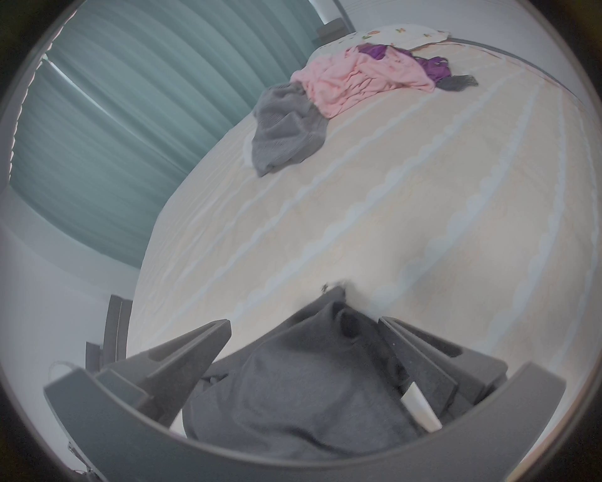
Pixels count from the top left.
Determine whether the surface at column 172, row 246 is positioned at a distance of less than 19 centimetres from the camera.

no

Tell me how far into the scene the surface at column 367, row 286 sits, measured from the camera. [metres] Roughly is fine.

0.12

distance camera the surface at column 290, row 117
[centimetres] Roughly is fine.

22

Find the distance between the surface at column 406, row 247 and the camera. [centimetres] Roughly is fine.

12

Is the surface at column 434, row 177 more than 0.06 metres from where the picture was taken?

yes

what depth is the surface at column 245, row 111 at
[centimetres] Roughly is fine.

103

